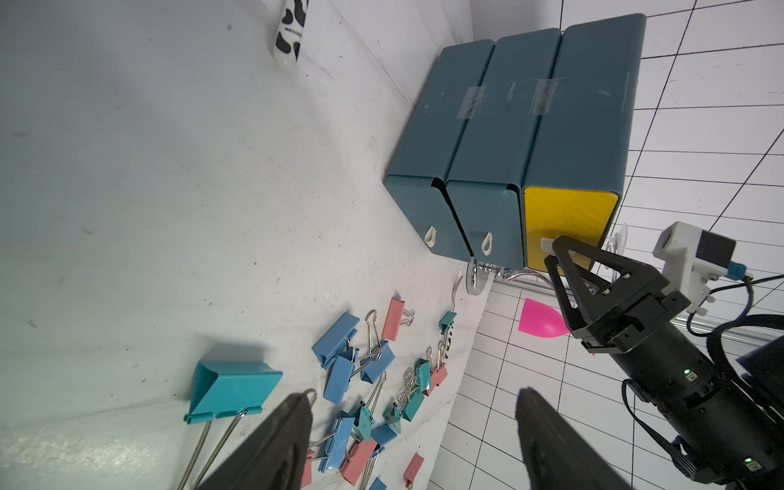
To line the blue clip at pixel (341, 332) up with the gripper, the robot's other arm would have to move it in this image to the right.
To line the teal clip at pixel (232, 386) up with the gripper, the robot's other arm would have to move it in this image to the right.
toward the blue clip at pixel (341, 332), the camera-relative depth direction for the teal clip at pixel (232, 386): farther
